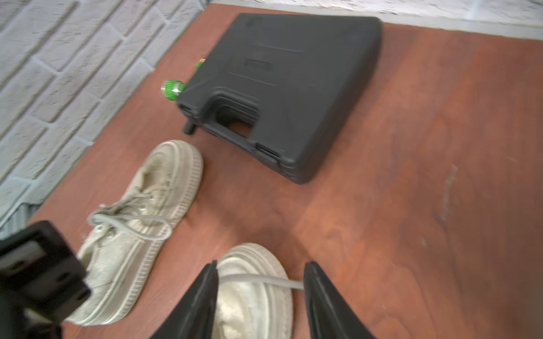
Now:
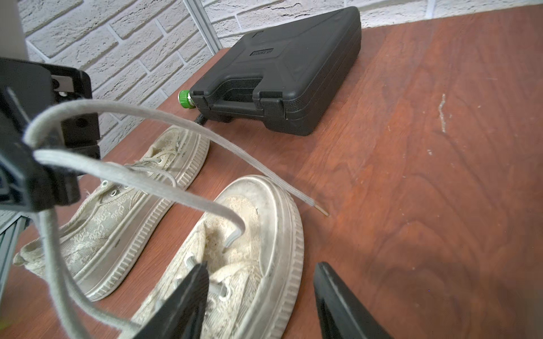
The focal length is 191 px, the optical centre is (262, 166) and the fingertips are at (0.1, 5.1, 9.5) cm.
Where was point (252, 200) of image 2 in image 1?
[246, 296]
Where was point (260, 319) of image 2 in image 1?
out of view
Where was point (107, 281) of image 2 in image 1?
[119, 311]
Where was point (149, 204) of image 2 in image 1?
[146, 243]
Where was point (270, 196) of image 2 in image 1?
[262, 292]
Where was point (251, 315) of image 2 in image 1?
out of view
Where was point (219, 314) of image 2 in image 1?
out of view
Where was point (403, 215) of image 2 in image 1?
[384, 308]
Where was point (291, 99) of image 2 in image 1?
[290, 165]
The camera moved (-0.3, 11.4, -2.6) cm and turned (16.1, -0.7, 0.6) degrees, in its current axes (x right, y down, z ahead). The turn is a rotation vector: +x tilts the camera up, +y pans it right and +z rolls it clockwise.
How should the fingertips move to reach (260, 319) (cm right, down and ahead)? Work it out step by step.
Same point in image 1: out of view, so can't triangulate
Depth: about 11.5 cm
Right of the camera: about -0.1 cm
Down from the camera: about 8.6 cm
Offset = (right, down, depth) - fingertips = (-0.1, 8.6, 11.5) - (0.1, 5.1, 9.5) = (-0.2, 3.5, 2.0) cm
Is that point where the fingertips would close? no
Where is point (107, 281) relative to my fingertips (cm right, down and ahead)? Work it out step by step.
Same point in image 1: (119, 311)
Lens distortion: small
Without the rotation = (119, 311) rotated by (-16.1, 0.7, -0.6) degrees = (78, 422)
Parallax in y = 422 - 281 = 141 px
Pixels from centre = 422 - 166 = 256 px
Depth = (focal length * move down - pixels from centre * move ahead) / parallax = (191 * 11.4 - 256 * (-2.6)) / 141 = (2177.4 - (-665.6)) / 141 = 2843 / 141 = 20.2 cm
Right of the camera: about -16.4 cm
Down from the camera: about 11.4 cm
Offset = (right, down, depth) - fingertips = (-16.4, 11.4, 20.2) - (0.1, 5.1, 9.5) = (-16.5, 6.3, 10.7) cm
Is that point where the fingertips would close? no
